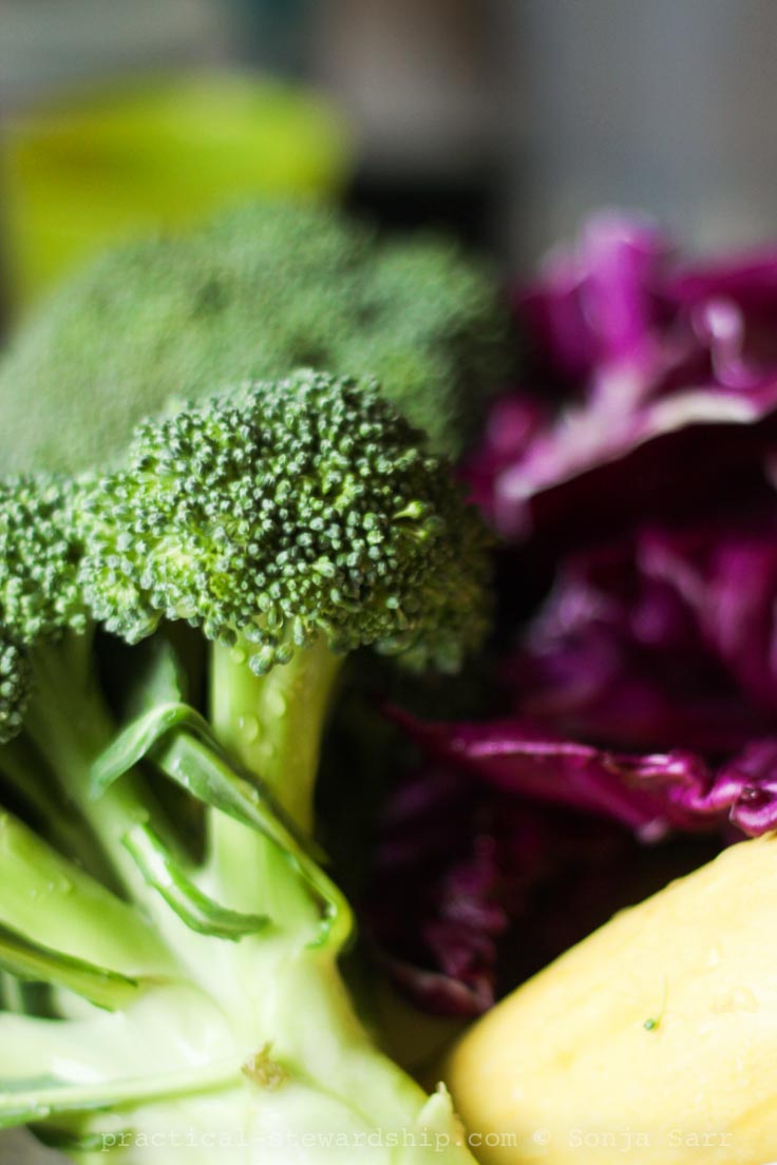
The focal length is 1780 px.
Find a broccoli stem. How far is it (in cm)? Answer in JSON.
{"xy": [277, 759], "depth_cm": 28.0}
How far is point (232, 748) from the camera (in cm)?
27.8
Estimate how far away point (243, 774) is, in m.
0.277
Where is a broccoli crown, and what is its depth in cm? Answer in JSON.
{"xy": [289, 529], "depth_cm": 25.9}
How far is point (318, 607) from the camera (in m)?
0.260
